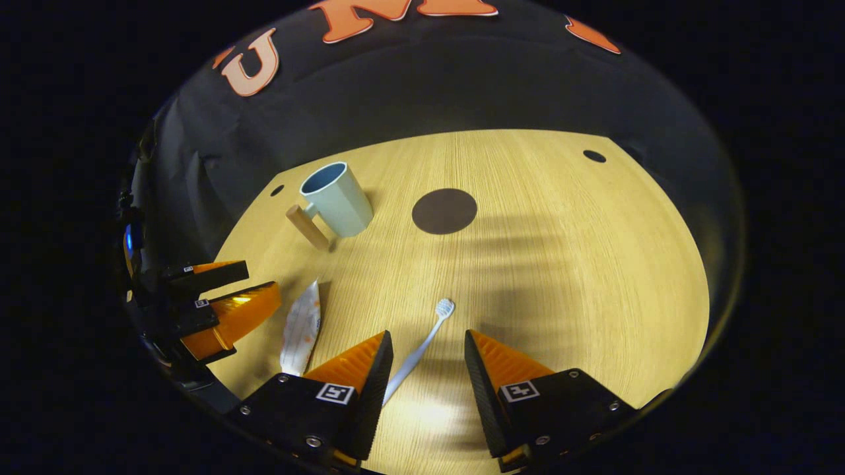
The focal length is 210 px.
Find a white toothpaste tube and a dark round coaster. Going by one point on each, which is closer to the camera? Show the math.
White toothpaste tube: at (301, 326), depth ≈ 19.6 cm
Dark round coaster: at (444, 211), depth ≈ 29.0 cm
Depths: 19.6 < 29.0
Answer: white toothpaste tube
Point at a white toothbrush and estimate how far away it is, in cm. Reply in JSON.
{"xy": [417, 349], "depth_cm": 18.3}
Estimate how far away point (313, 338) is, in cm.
19.5
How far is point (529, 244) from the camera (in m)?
0.227
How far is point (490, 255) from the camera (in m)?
0.231
